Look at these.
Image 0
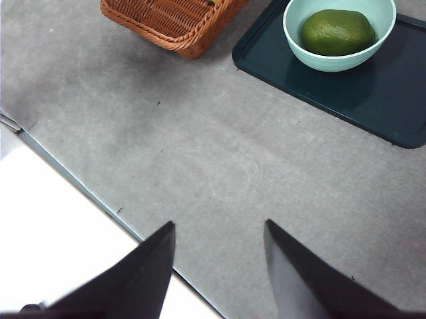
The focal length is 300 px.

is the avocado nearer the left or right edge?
right
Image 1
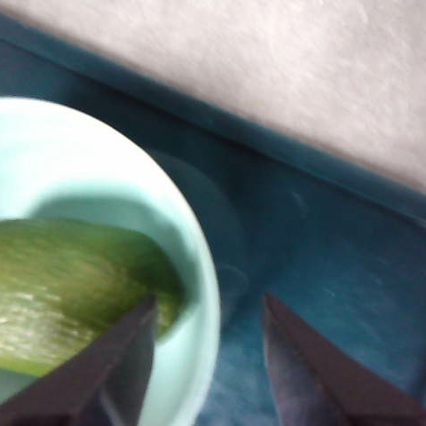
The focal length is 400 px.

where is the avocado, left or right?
left
